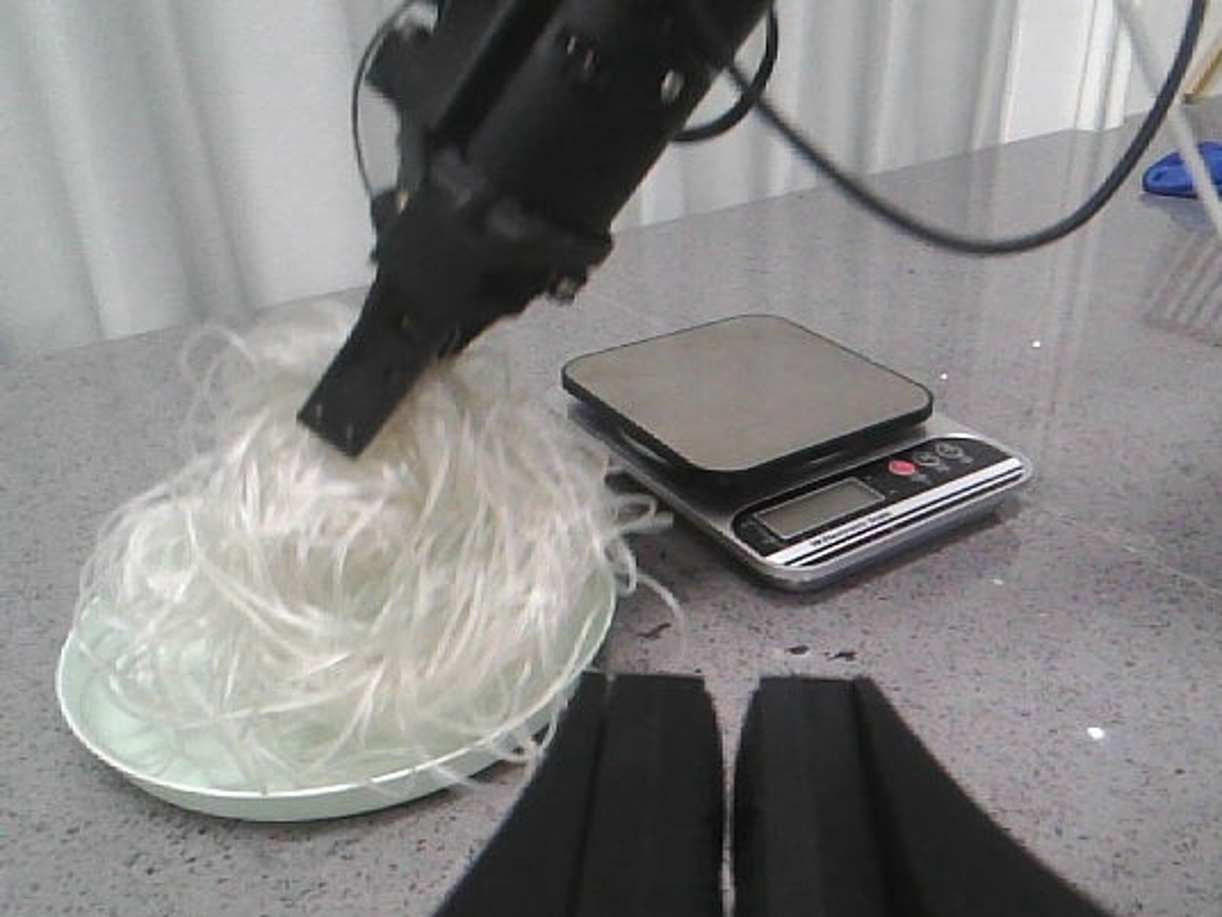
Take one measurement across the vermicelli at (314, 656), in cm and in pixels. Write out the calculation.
True size: about 14.8 cm
Opposite edges: (231, 817), (467, 361)
Size in the image = sqrt((467 - 231)^2 + (817 - 361)^2) = 513 px
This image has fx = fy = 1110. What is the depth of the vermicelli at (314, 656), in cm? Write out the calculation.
Depth = focal length * true size / size in the image = 1110 * 14.8 / 513 = 32.0 cm
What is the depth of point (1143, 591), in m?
0.441
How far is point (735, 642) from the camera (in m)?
0.410
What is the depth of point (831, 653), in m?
0.405
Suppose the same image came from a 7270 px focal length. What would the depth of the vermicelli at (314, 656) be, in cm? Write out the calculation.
Depth = focal length * true size / size in the image = 7270 * 14.8 / 513 = 209.7 cm
